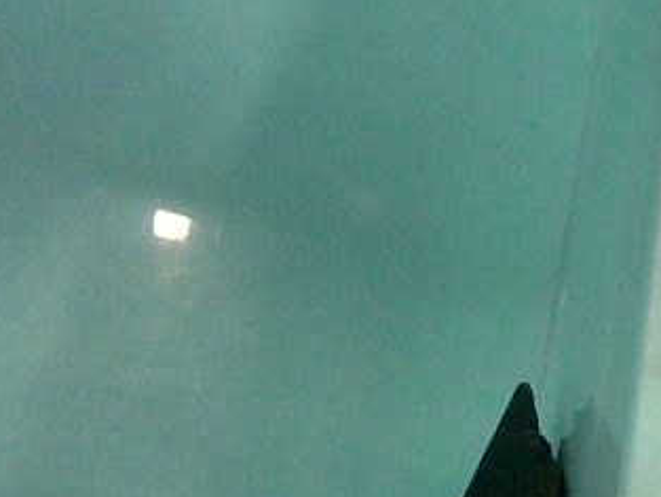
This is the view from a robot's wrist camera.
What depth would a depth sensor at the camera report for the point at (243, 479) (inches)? 6 inches
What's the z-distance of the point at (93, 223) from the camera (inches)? 7 inches
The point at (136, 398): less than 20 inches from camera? Yep
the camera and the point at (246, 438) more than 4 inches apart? Yep
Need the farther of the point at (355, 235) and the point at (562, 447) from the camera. The point at (355, 235)
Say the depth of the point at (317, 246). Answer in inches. 7 inches
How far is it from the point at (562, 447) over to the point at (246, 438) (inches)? 4 inches
